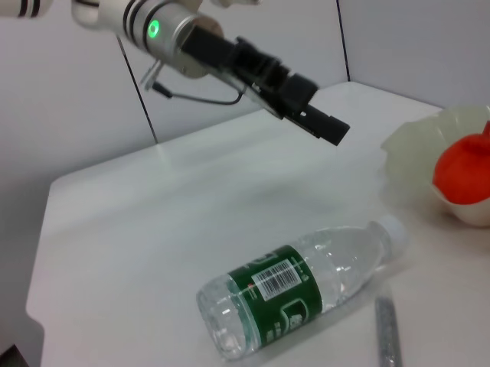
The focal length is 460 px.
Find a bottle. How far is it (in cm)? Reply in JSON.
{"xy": [250, 306], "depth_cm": 32.7}
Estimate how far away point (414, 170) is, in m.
0.498
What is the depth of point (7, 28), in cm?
73.3
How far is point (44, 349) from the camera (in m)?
0.422
